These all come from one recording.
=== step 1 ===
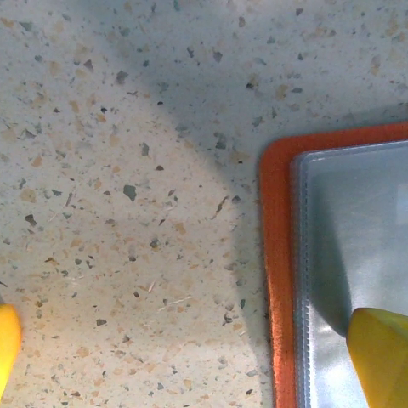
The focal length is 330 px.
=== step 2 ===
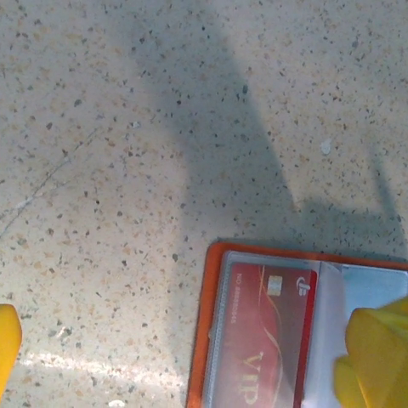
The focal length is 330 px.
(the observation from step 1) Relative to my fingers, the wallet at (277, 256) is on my right.
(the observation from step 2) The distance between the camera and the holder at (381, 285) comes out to 20.4cm.
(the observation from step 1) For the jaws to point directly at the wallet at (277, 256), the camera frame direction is up.
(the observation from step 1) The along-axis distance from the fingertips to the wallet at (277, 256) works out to 1.0cm.
